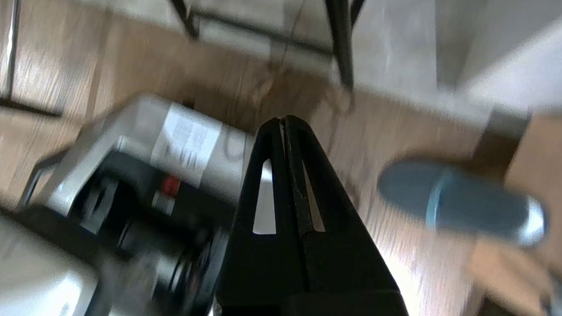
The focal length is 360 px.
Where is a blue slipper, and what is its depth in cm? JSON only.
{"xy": [460, 204], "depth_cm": 58.2}
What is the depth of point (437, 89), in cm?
74.3
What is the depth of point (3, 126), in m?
0.998
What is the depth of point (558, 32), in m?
0.341
